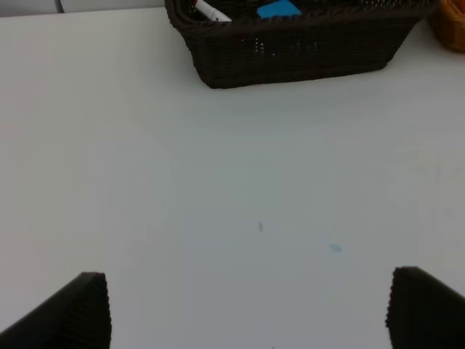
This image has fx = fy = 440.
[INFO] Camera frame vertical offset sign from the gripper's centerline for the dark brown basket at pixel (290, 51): Up.
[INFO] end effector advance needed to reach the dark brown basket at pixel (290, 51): 388 mm.
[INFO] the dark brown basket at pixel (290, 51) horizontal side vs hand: Right.
